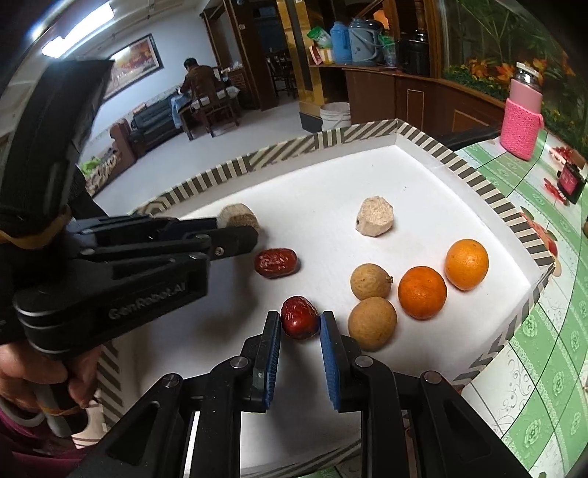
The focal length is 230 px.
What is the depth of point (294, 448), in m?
0.091
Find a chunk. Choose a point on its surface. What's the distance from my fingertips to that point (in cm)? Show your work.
Where the fingertips would meet: at (297, 324), depth ≈ 12.9 cm
Chunk: at (239, 217), depth ≈ 14.6 cm
Ahead = object depth − fingertip depth = 14.6 − 12.9 = 1.7 cm
Right of the fingertips ≈ -3.9 cm
Down from the fingertips ≈ -6.6 cm
Total distance = √(ahead² + right² + down²) = √(1.7² + (-3.9)² + (-6.6)²) = 7.9 cm
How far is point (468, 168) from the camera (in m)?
0.151
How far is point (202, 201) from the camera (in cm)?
20.2
